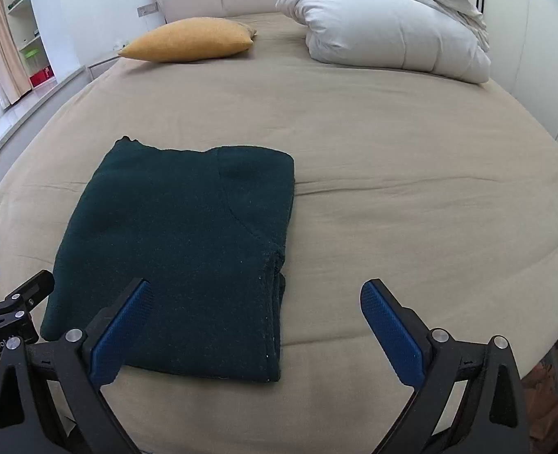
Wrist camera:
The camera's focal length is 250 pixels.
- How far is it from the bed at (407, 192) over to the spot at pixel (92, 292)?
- 36.0 cm
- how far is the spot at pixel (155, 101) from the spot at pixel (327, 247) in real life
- 46.9 cm
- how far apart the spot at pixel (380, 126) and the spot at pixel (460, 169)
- 15.0 cm
